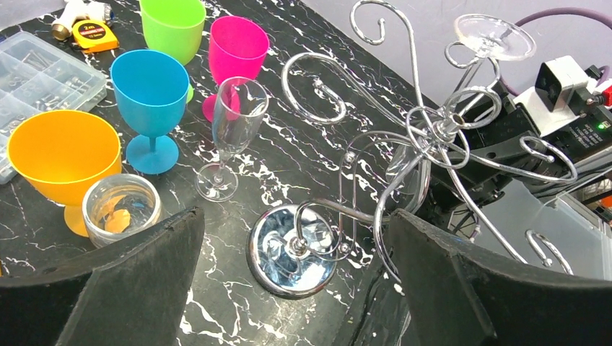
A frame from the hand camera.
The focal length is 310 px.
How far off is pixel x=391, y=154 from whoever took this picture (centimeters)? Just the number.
67.4

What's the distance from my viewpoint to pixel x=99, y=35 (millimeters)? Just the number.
527

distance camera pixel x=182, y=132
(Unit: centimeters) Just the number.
52.0

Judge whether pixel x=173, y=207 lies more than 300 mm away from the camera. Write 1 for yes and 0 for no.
1

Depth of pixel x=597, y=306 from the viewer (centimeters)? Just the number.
4.7

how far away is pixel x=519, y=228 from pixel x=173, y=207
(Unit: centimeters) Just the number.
74.6

